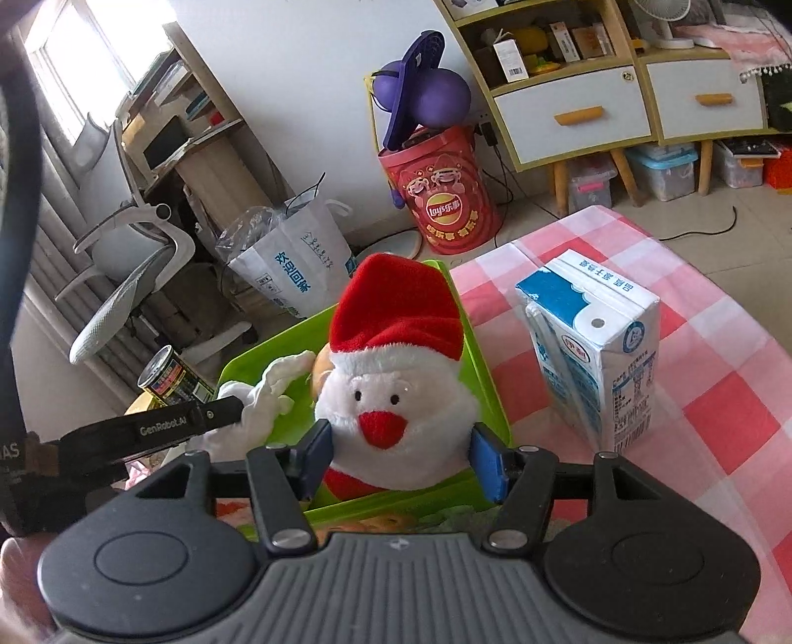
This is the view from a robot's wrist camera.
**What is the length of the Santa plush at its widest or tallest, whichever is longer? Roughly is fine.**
4 inches

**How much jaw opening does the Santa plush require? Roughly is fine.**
2 inches

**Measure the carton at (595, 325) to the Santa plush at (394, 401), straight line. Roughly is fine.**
3 inches

